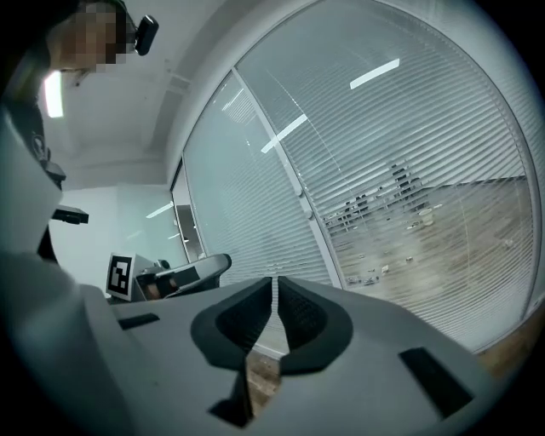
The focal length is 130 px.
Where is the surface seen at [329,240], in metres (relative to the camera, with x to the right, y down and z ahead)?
(0.244, 0.102, 0.519)

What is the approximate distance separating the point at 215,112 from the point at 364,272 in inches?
62.21

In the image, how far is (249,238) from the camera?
2.782 ft

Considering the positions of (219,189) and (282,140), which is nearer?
(282,140)

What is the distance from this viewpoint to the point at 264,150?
2.233 ft

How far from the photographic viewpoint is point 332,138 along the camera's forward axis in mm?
458

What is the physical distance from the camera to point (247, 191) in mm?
801

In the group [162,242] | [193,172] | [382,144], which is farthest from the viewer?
[162,242]

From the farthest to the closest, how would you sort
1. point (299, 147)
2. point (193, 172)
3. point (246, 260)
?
point (193, 172)
point (246, 260)
point (299, 147)

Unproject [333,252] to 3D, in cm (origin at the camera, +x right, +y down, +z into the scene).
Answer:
(26.0, 15.4, 51.2)

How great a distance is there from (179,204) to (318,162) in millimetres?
2705

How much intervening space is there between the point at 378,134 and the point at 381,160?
0.106 meters

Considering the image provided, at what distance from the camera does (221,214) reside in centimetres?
101.2

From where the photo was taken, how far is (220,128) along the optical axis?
0.917 meters

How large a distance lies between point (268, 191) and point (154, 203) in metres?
2.527

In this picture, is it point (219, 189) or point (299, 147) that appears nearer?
point (299, 147)

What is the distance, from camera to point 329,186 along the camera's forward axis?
1.626 feet

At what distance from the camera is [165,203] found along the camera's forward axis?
205.5 centimetres

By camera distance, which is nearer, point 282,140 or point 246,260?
point 282,140

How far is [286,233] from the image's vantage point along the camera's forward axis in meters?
0.663

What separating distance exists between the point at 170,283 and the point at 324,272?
598 millimetres

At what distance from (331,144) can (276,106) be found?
409 mm

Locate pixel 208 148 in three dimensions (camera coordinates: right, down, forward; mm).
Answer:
(-608, -643, 1056)
